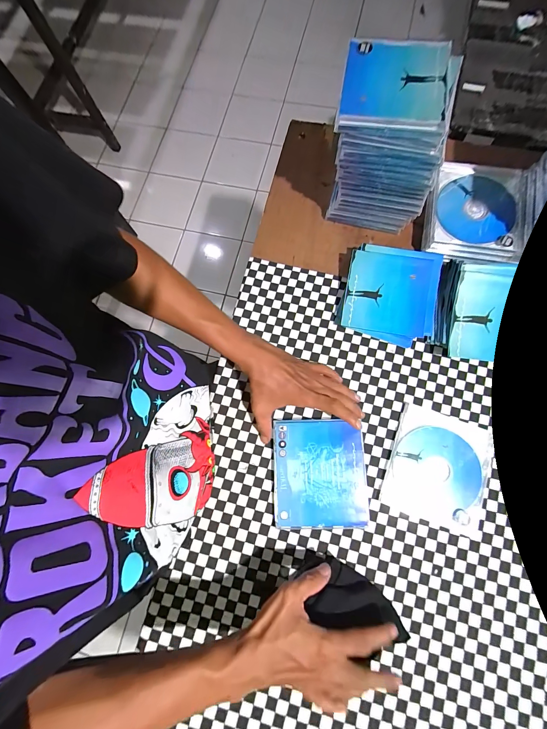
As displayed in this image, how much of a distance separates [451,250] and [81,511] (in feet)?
1.74

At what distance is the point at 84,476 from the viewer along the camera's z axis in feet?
0.62

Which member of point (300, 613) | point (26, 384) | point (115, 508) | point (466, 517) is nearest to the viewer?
point (26, 384)

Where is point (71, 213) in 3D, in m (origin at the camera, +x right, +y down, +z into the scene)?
(-0.163, -0.122, 0.233)

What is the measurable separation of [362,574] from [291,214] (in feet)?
1.79

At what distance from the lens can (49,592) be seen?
15.1 centimetres

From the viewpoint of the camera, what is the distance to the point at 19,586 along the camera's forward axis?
0.455 feet

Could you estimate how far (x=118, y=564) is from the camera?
19.8 cm

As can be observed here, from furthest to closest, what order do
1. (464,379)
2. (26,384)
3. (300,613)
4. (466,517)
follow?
1. (464,379)
2. (466,517)
3. (300,613)
4. (26,384)

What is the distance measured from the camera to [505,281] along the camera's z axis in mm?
392

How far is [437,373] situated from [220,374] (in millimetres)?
322

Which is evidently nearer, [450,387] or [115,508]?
[115,508]

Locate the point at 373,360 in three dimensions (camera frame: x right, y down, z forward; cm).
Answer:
(15.0, -0.6, 43.3)

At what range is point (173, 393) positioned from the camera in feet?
0.94

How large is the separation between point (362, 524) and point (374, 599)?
8.1 cm

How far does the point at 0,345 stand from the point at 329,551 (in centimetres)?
40.8

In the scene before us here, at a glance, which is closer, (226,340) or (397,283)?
(226,340)

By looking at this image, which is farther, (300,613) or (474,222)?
(474,222)

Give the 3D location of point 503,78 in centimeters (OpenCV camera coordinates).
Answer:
(43.1, -53.5, 54.0)

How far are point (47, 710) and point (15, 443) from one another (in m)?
0.24

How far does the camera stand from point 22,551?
144 mm

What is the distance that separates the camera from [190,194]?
5.381 feet

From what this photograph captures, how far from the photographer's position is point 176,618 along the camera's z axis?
368 mm
